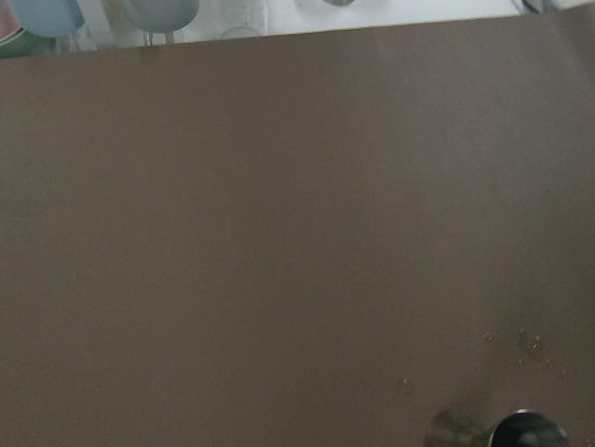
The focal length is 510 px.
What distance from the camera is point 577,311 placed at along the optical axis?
416 millimetres

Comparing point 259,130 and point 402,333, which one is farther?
point 259,130

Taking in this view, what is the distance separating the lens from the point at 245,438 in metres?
0.368

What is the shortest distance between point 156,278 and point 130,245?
0.113 ft

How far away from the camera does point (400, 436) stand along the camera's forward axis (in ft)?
1.231

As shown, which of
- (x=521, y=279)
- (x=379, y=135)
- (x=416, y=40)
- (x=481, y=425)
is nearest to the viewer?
(x=481, y=425)

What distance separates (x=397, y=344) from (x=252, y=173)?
18.3 centimetres

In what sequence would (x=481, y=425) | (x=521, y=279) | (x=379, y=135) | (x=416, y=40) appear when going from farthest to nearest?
(x=416, y=40) → (x=379, y=135) → (x=521, y=279) → (x=481, y=425)

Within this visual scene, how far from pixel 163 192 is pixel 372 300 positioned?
19.1 cm

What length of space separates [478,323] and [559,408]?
0.085 meters

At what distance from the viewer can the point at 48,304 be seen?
38.8 cm

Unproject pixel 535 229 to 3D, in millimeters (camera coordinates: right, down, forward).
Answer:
(205, 5, 437)

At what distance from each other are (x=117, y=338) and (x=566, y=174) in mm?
403

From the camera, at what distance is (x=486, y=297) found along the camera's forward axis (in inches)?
16.32

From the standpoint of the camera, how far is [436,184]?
1.456 feet

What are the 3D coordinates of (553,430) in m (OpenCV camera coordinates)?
(0.155, 0.126, 0.308)

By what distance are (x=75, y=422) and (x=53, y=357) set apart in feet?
0.162

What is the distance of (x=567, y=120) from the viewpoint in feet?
1.558

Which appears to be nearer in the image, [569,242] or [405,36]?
[569,242]

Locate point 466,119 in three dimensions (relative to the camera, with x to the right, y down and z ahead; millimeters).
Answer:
(155, -95, 468)

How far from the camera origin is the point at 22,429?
0.359 metres

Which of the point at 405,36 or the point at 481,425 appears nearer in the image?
the point at 481,425

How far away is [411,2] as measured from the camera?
2.097 feet
